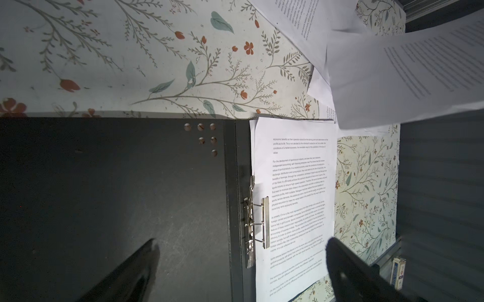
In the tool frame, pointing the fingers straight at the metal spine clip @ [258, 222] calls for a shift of 2.5 centimetres right and 11.3 centimetres down.
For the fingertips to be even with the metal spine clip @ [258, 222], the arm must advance 11.9 centimetres.
